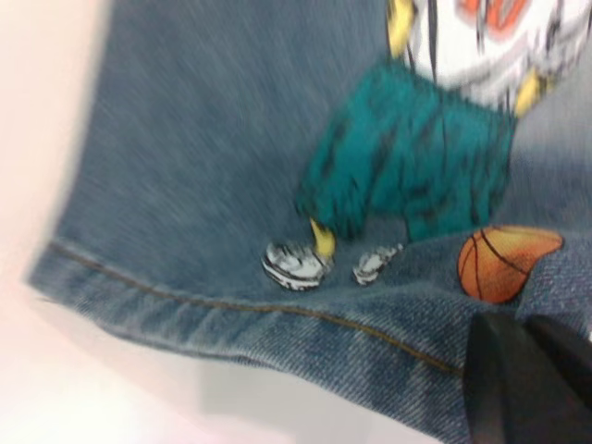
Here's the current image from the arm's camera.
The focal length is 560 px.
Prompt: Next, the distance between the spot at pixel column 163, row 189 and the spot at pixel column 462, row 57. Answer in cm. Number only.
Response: 10.8

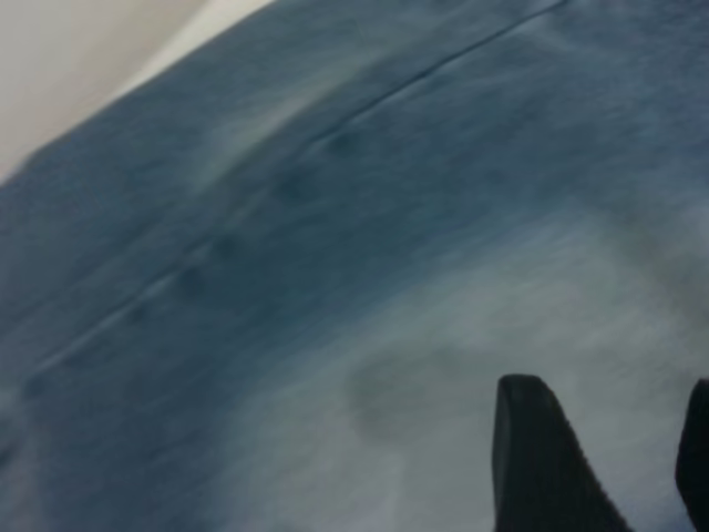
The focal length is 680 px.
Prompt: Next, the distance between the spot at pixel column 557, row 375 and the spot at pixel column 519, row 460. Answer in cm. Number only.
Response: 11.8

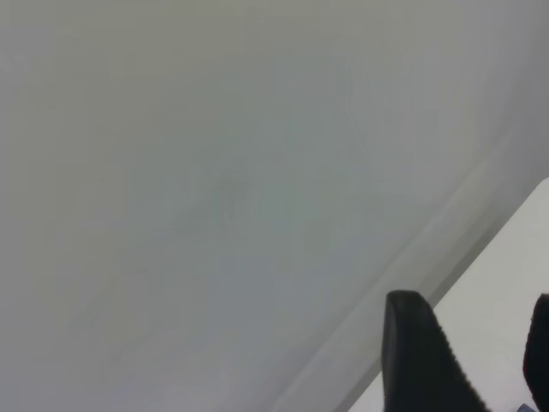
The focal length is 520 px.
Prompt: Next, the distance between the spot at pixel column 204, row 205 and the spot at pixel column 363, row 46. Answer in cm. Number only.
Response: 17.4

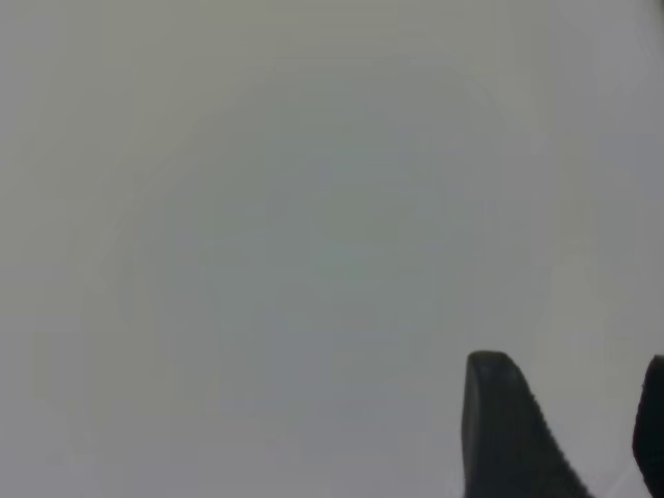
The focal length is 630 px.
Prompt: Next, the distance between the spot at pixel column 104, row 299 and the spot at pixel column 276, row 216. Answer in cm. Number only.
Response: 14.6

